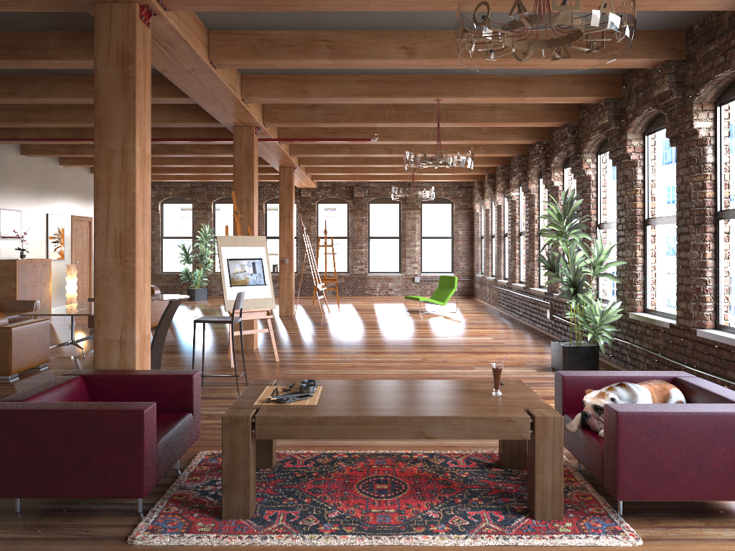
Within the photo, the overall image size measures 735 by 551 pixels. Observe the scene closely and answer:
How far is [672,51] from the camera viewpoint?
5.77 meters

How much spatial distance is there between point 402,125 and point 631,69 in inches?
121

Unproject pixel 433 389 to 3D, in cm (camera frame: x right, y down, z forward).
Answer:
(40, 87, 385)

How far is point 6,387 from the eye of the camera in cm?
645

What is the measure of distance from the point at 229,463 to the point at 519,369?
4797mm

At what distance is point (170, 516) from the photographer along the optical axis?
130 inches

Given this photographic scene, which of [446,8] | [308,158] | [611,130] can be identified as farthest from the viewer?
[308,158]

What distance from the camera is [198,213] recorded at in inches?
708

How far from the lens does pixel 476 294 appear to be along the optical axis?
1743cm

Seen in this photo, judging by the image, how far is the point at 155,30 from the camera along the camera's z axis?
4.88 metres

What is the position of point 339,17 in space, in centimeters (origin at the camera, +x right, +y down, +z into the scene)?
(-24, -196, 546)

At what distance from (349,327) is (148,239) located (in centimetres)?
700

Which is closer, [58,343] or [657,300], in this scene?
[657,300]

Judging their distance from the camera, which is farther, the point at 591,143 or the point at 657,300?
the point at 591,143

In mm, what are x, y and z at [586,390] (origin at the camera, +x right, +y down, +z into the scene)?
(1274, 843, 3706)

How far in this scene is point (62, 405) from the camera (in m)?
3.28

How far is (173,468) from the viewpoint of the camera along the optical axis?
13.4 ft

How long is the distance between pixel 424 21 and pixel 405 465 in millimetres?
3696

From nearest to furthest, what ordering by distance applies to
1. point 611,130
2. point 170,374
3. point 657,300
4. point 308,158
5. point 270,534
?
point 270,534 → point 170,374 → point 657,300 → point 611,130 → point 308,158

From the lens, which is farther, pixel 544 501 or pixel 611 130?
pixel 611 130

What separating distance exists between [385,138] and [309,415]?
24.3 ft

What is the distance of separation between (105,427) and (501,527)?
6.69 feet

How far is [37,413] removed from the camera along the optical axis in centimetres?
319
